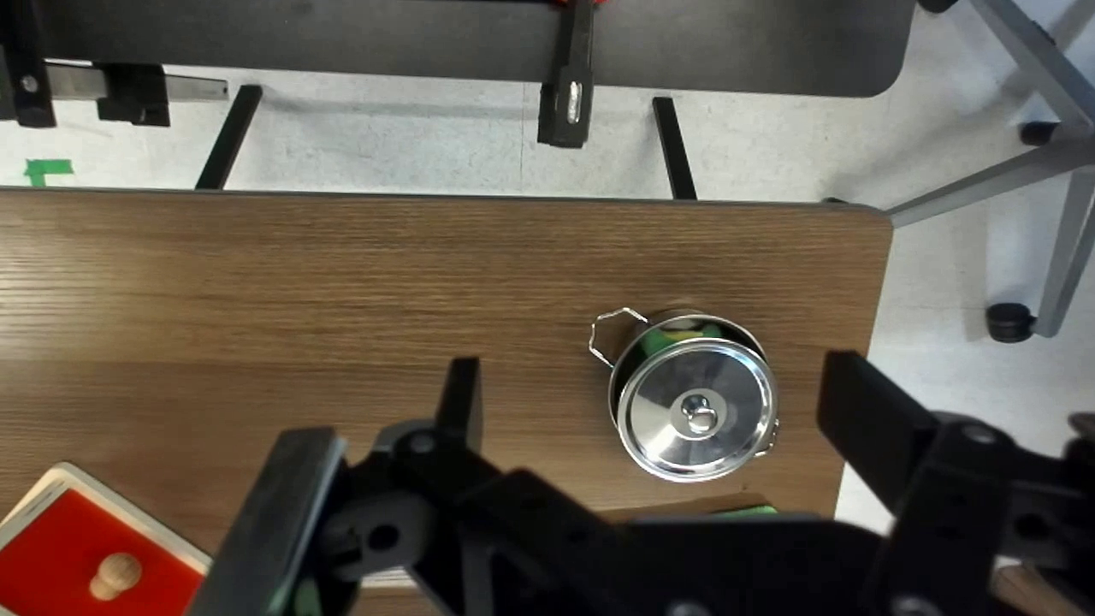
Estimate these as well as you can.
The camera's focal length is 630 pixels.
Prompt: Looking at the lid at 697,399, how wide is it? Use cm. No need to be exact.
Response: approx. 10 centimeters

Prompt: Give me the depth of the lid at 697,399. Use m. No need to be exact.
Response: approx. 0.38 meters

